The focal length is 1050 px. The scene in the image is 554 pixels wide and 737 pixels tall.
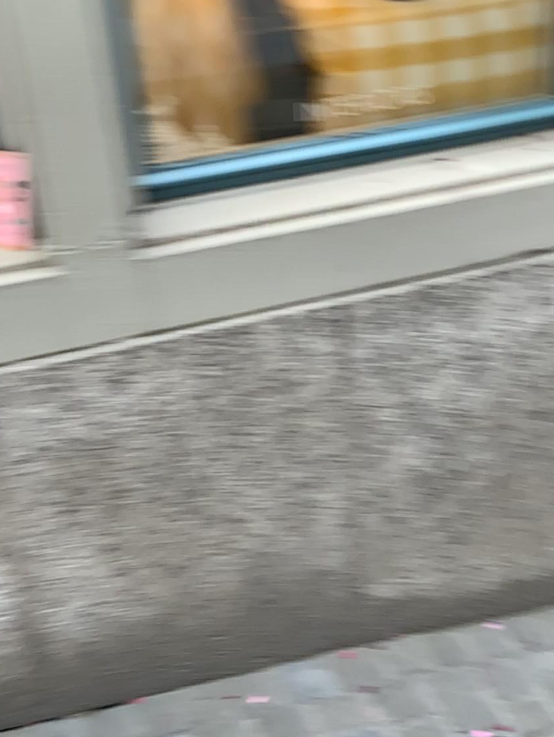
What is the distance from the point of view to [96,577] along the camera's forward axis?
6.20ft

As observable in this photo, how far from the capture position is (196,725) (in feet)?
6.47

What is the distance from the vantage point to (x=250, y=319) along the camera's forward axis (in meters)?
1.76

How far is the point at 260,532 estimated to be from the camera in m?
1.96

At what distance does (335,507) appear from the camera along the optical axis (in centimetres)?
198

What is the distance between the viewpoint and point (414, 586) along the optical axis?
213 centimetres

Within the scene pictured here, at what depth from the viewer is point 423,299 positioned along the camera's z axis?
1846 millimetres

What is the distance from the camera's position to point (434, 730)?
1.97m

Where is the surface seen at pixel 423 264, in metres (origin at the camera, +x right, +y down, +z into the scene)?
(0.26, -0.18, 1.82)

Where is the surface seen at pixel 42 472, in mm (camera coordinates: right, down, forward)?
(-391, 174, 1764)

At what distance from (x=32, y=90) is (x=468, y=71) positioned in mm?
833

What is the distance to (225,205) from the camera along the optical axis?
1.74 metres

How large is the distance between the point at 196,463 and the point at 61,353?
32 cm

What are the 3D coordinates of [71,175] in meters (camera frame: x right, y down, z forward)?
(-0.31, -0.29, 1.58)
